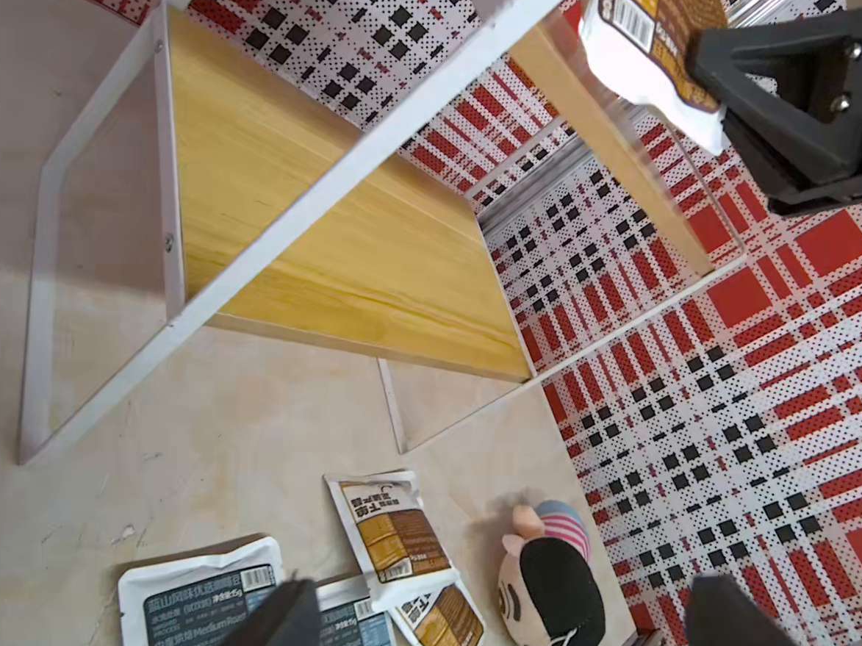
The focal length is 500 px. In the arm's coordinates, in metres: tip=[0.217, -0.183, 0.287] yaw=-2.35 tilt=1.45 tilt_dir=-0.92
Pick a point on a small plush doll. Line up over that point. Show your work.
Small plush doll: pixel (550, 599)
Going straight down, the gripper lands: below the image
Gap right in the image ≈ 0.319 m
Gap up in the image ≈ 0.176 m
Image right, in the arm's axes = (cos(yaw), sin(yaw)) = (cos(-2.35), sin(-2.35)) = (-0.703, -0.711)
Image up, in the arm's axes = (-sin(yaw), cos(yaw)) = (0.711, -0.703)
Move = gap right × image right + gap up × image up = 0.319 × (-0.703, -0.711) + 0.176 × (0.711, -0.703) = (-0.099, -0.351) m
New position = tip + move = (0.217, -0.183) + (-0.099, -0.351) = (0.118, -0.534) m
Distance to move = √((-0.099)² + (-0.351)²) = 0.365 m
Already lined up (within 0.02 m)? 0.365 ≥ 0.02, so no
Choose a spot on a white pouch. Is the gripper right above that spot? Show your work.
White pouch: pixel (403, 562)
Going straight down, the gripper lands: below the image
Gap right in the image ≈ 0.164 m
Gap up in the image ≈ 0.156 m
Image right, in the arm's axes = (cos(yaw), sin(yaw)) = (cos(-2.35), sin(-2.35)) = (-0.703, -0.711)
Image up, in the arm's axes = (-sin(yaw), cos(yaw)) = (0.711, -0.703)
Move = gap right × image right + gap up × image up = 0.164 × (-0.703, -0.711) + 0.156 × (0.711, -0.703) = (-0.004, -0.226) m
New position = tip + move = (0.217, -0.183) + (-0.004, -0.226) = (0.213, -0.409) m
Distance to move = √((-0.004)² + (-0.226)²) = 0.226 m
Lined up (within 0.02 m)? 0.226 ≥ 0.02, so no
